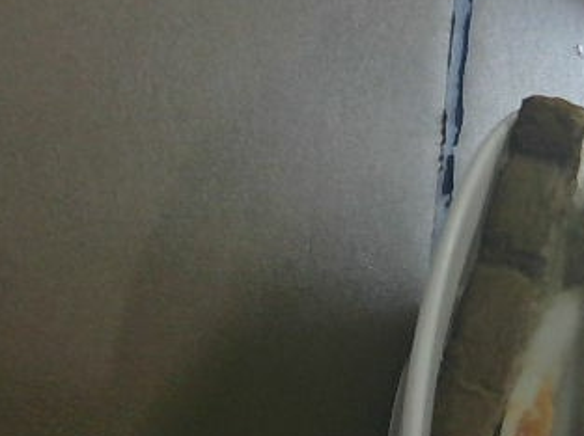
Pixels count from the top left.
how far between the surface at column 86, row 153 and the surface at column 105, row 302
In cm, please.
2.8 cm
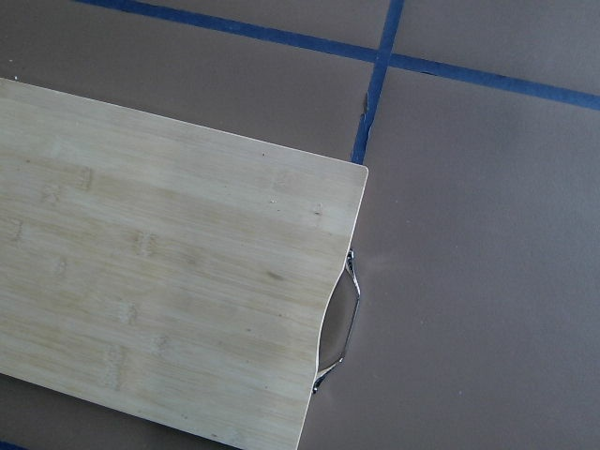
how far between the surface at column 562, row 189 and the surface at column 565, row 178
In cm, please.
0.9 cm
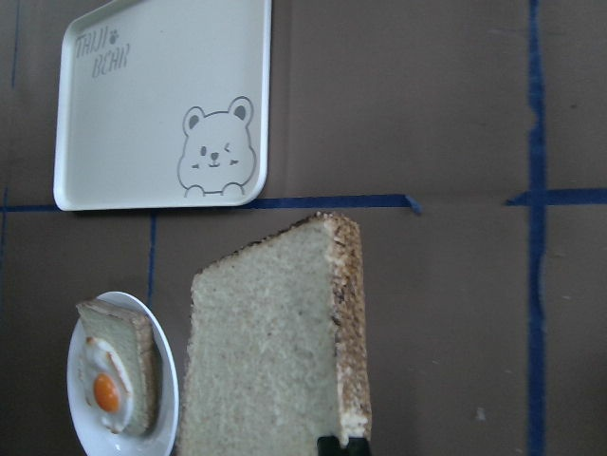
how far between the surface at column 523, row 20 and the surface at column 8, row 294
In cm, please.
75.9 cm
